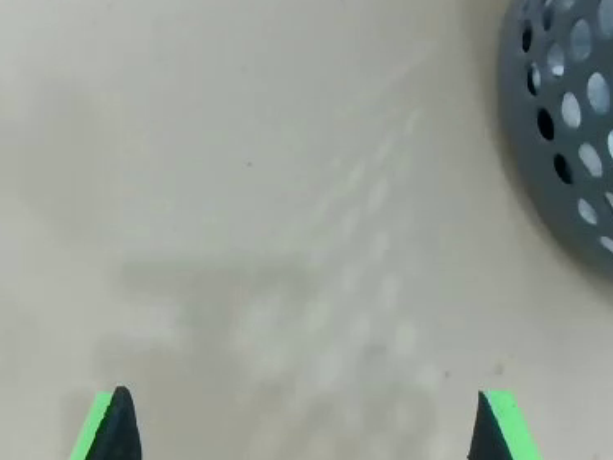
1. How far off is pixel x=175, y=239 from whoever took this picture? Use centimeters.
~24.5cm
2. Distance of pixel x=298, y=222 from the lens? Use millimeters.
~255mm
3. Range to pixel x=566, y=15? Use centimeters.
~19.7cm
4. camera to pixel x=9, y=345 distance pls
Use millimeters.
~227mm
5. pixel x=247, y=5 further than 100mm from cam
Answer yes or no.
yes
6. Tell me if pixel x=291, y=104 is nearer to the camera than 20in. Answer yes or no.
yes
